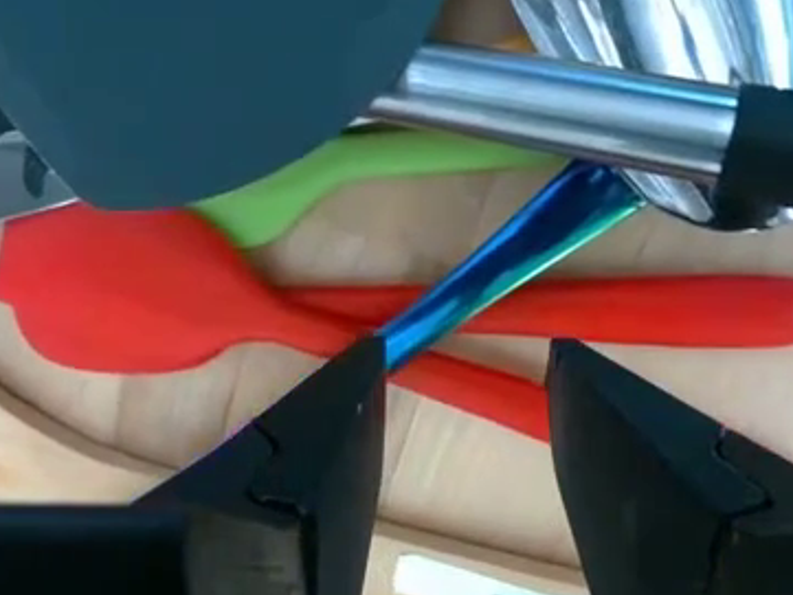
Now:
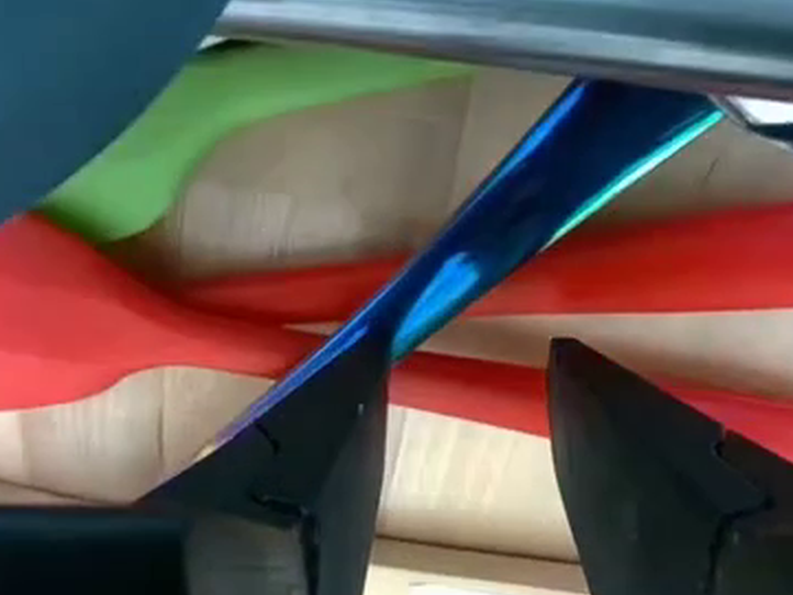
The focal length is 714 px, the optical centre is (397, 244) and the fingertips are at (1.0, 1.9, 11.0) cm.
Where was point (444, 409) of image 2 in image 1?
[449, 401]
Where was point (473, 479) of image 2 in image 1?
[459, 469]
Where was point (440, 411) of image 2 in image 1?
[445, 402]
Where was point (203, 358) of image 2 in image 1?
[281, 340]
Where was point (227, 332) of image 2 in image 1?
[303, 320]
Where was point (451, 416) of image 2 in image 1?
[454, 407]
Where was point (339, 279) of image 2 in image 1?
[385, 296]
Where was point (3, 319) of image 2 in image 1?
[150, 292]
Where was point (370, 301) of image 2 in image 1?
[403, 312]
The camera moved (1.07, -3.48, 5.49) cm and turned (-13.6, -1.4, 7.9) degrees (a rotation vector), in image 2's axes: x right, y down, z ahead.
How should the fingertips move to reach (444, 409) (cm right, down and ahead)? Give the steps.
Same point in image 1: (449, 401)
Lens distortion: small
With the camera's turn undone = (449, 401) rotated by (13.6, 1.4, -7.9) degrees = (474, 220)
Shift in y = 220 − 409 = -189 px
Pixels from centre = 220 − 244 = -24 px
Depth = (focal length × move down − pixels from centre × move ahead) ÷ shift = (714 × (-3.48) − (-24) × 5.49) ÷ (-189) = (-2484.72 − (-131.76)) ÷ (-189) = -2352.96 ÷ (-189) = 12.4 cm
Right of the camera = (x − centre x) × depth ÷ focal length = (444 − 397) × 12.4 ÷ 714 = 0.8 cm
Down from the camera = (y − centre y) × depth ÷ focal length = (409 − 244) × 12.4 ÷ 714 = 2.9 cm
Offset = (right, down, depth) − fingertips = (0.8, 2.9, 12.4) − (1.0, 1.9, 11.0) = (-0.2, 1.0, 1.4) cm
Is that point where the fingertips would close? maybe
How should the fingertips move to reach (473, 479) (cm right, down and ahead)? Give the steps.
Same point in image 1: (459, 469)
Lens distortion: small
With the camera's turn undone = (459, 469) rotated by (13.6, 1.4, -7.9) degrees = (491, 282)
Shift in y = 282 − 479 = -197 px
Pixels from centre = 282 − 244 = 38 px
Depth = (focal length × move down − pixels from centre × move ahead) ÷ shift = (714 × (-3.48) − 38 × 5.49) ÷ (-197) = (-2484.72 − 208.62) ÷ (-197) = -2693.34 ÷ (-197) = 13.7 cm
Right of the camera = (x − centre x) × depth ÷ focal length = (473 − 397) × 13.7 ÷ 714 = 1.5 cm
Down from the camera = (y − centre y) × depth ÷ focal length = (479 − 244) × 13.7 ÷ 714 = 4.5 cm
Offset = (right, down, depth) − fingertips = (1.5, 4.5, 13.7) − (1.0, 1.9, 11.0) = (0.5, 2.6, 2.7) cm
Is that point where the fingertips would close? no
